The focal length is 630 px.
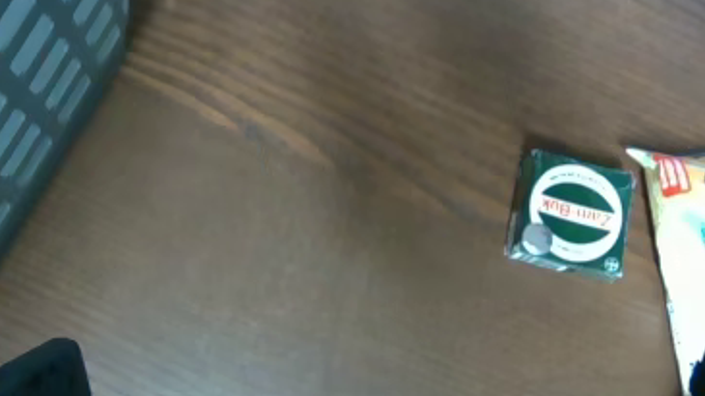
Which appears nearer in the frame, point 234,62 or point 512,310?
point 512,310

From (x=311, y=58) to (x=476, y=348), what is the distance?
7.89 inches

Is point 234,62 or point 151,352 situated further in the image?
point 234,62

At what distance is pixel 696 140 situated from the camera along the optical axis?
396mm

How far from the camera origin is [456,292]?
0.37 metres

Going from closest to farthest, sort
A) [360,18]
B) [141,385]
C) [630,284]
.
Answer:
1. [141,385]
2. [630,284]
3. [360,18]

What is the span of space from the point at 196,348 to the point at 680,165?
0.949ft

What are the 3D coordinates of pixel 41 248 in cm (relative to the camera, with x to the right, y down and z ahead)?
(-17.1, 2.7, 35.8)

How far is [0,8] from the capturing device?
224 millimetres

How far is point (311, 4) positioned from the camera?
0.40m

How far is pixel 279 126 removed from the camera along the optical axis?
38.2 centimetres

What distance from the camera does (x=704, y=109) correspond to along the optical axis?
1.318 ft

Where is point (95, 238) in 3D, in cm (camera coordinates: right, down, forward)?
(-14.3, 2.2, 36.1)

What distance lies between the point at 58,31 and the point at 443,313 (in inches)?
9.58

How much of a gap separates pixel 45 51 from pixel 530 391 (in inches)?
11.81

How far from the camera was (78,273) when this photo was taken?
35.6 centimetres

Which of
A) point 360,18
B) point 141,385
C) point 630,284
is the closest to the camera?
point 141,385

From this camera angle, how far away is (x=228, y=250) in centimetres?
36.4

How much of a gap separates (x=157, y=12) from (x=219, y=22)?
0.04 metres

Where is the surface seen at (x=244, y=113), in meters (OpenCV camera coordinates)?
(-0.065, -0.052, 0.382)

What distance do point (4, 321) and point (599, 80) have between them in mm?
381

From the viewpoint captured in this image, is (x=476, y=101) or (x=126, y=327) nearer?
(x=126, y=327)

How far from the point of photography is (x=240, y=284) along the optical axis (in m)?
0.36
